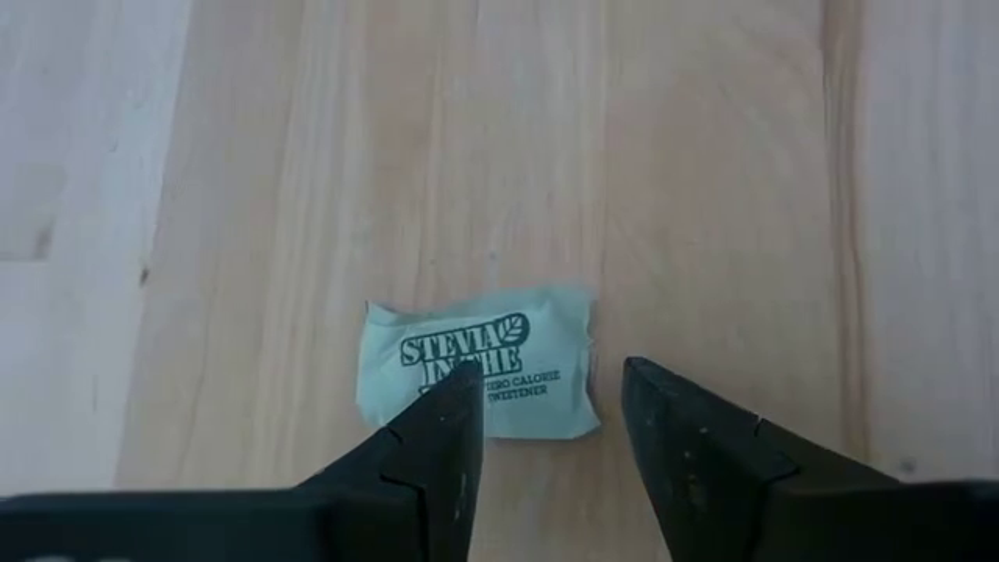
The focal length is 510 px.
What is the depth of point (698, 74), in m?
0.111
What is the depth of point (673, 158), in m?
0.110
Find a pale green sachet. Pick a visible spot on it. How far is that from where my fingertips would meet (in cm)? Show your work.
Where the fingertips would meet: at (550, 373), depth ≈ 11.0 cm
Pale green sachet: at (515, 330), depth ≈ 11.2 cm
Ahead = object depth - fingertip depth = 11.2 - 11.0 = 0.2 cm
Right of the fingertips ≈ -0.7 cm
Down from the fingertips ≈ -0.9 cm
Total distance = √(ahead² + right² + down²) = √(0.2² + (-0.7)² + (-0.9)²) = 1.2 cm
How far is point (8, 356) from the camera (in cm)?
16.0
